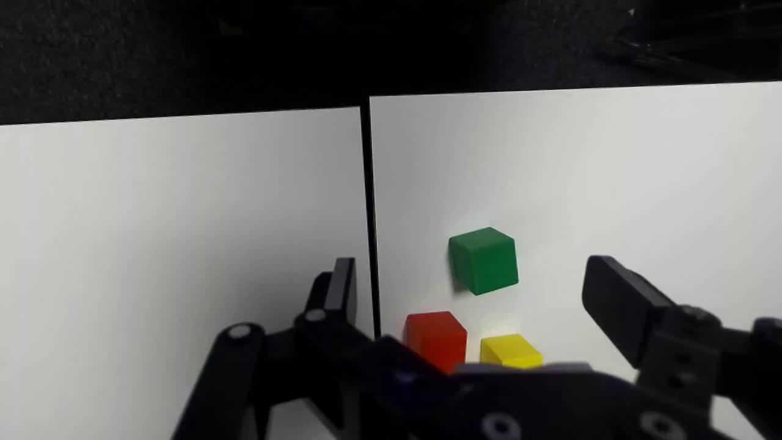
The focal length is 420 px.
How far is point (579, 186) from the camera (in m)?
0.47
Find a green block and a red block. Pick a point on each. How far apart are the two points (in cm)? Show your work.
Green block: at (481, 249), depth: about 40.8 cm
Red block: at (435, 333), depth: about 42.0 cm
Offset in the image plane: about 9.6 cm
Depth offset = 42.0 - 40.8 = 1.2 cm
Distance = sqrt(offset in the image plane^2 + depth offset^2) = sqrt(9.6^2 + 1.2^2) = 9.7 cm
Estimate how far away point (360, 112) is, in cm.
39.8
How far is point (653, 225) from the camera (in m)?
0.51
